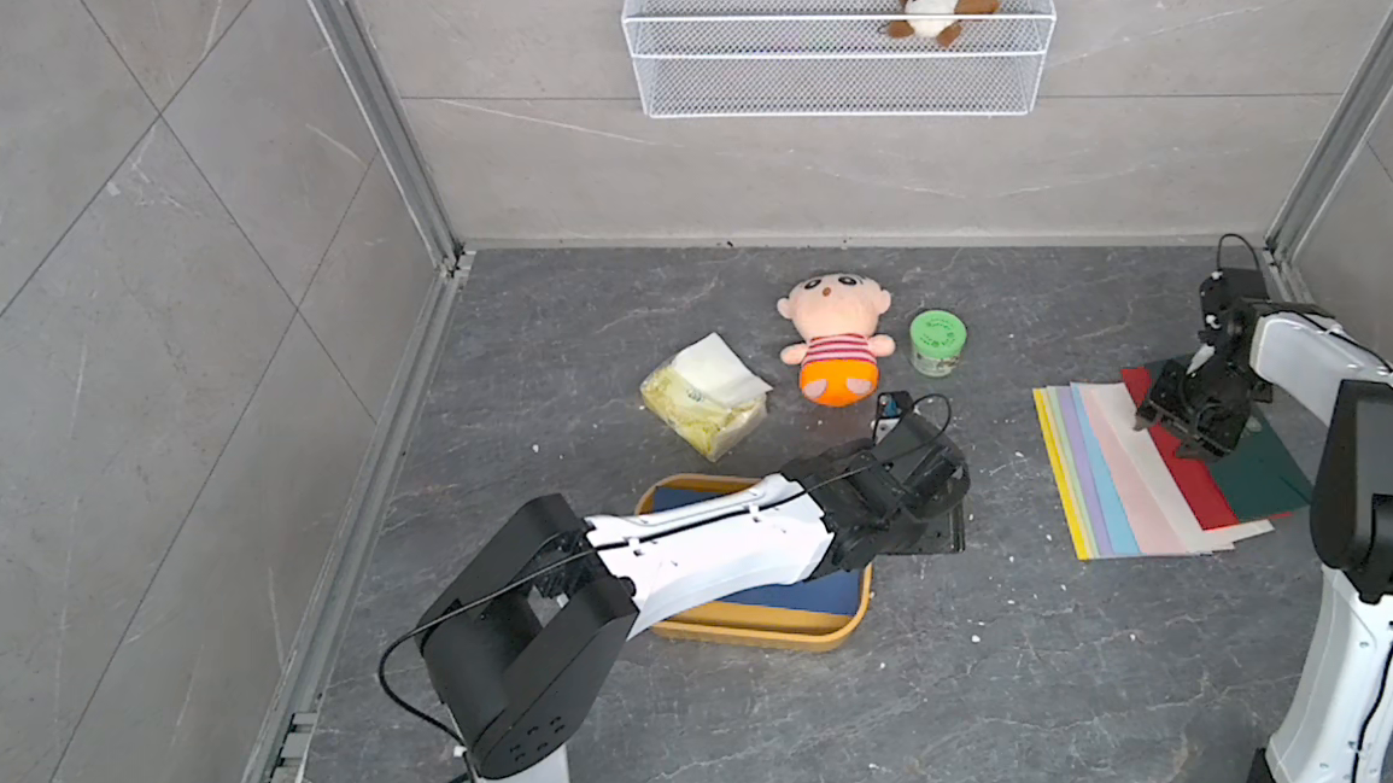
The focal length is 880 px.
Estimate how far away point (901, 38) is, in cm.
90.4
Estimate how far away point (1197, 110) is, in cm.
109.9
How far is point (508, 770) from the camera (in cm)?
47.0
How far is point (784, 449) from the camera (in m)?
1.019
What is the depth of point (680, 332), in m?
1.136
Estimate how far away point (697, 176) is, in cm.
119.3
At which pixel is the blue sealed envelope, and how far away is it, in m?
(837, 591), 0.872 m
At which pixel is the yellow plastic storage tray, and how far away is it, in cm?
(795, 615), 86.5 cm
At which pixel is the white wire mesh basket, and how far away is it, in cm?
(900, 34), 90.2 cm
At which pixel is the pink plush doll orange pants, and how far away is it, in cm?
(837, 311), 105.0 cm
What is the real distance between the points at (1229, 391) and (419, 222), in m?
1.024
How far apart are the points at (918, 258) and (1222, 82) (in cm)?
43.4
